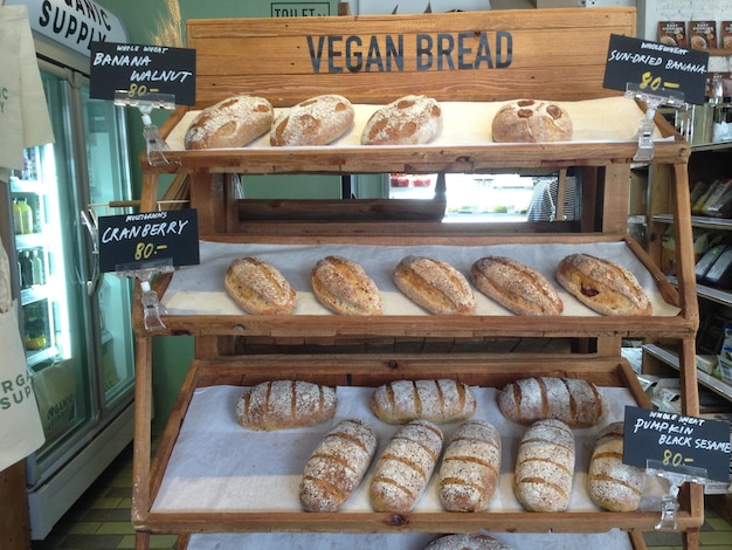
**What would the loaf of bread seen at (422, 401) measure tip to tip, in m?**
0.2

**Straight-line distance, the black chalkboard price sign seen at (656, 68) to the loaf of bread seen at (422, 401), in m?**
0.7

**Need to know the nearer one: the loaf of bread seen at (422, 401) or the black chalkboard price sign seen at (656, 68).**
black chalkboard price sign

